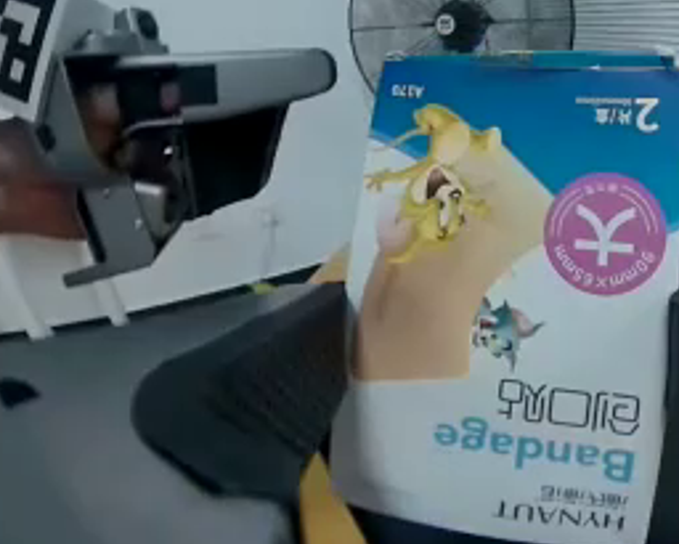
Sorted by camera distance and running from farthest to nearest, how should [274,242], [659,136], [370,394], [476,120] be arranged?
[274,242] > [370,394] > [476,120] > [659,136]

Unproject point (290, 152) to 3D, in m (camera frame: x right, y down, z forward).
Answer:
(-0.197, -0.427, 1.530)

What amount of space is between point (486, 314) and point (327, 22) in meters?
1.514

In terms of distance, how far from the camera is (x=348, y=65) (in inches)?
54.60

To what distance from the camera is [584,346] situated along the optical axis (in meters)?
0.084

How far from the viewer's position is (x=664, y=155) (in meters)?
0.068

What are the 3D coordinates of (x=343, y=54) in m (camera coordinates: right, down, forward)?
(-0.031, -0.775, 1.373)

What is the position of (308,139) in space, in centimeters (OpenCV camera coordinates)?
(-13.1, -47.7, 150.9)

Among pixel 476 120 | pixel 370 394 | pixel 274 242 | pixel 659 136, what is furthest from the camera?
pixel 274 242

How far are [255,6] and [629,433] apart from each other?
1.585 meters

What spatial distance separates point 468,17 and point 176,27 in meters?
1.043

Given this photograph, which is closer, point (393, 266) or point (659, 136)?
point (659, 136)

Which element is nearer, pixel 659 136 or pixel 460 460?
pixel 659 136

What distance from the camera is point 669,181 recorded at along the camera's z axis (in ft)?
0.225

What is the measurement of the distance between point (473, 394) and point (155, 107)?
7.02 inches

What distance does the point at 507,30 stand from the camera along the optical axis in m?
1.016

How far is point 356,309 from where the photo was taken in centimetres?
11.4

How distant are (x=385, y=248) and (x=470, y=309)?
0.027m

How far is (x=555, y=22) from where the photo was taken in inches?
33.90

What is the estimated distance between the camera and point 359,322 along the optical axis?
11.4 cm

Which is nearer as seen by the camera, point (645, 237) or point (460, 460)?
point (645, 237)

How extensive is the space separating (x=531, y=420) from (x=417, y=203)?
0.060m

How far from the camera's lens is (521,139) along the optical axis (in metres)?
0.085
